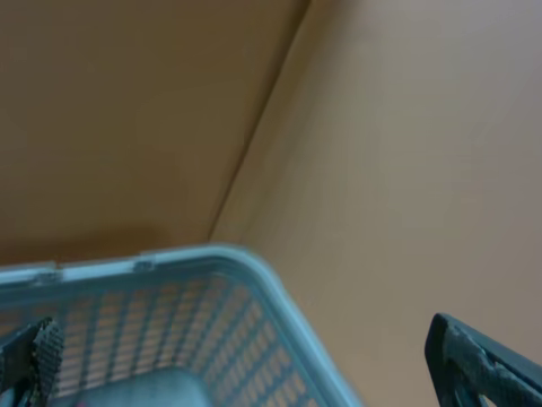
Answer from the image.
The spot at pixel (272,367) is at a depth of 46.9 cm.
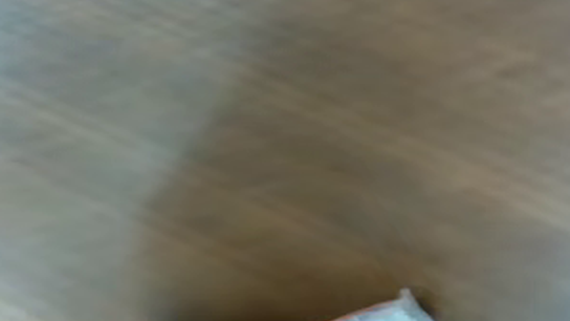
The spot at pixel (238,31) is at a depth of 8.4 cm.
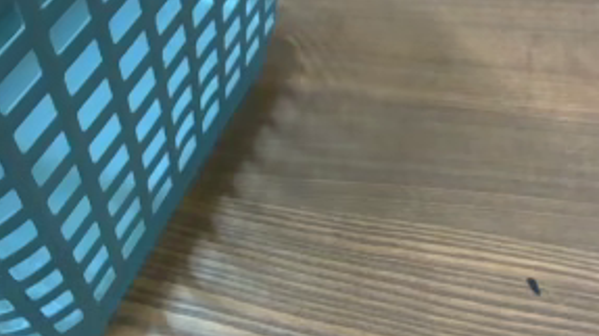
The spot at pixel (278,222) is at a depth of 47.5 cm.
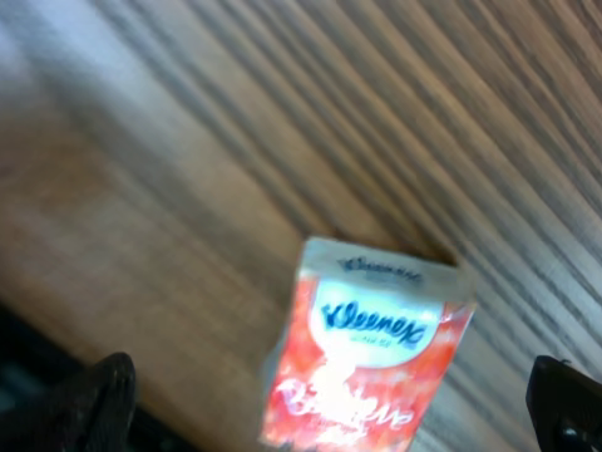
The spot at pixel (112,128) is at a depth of 13.8 cm.
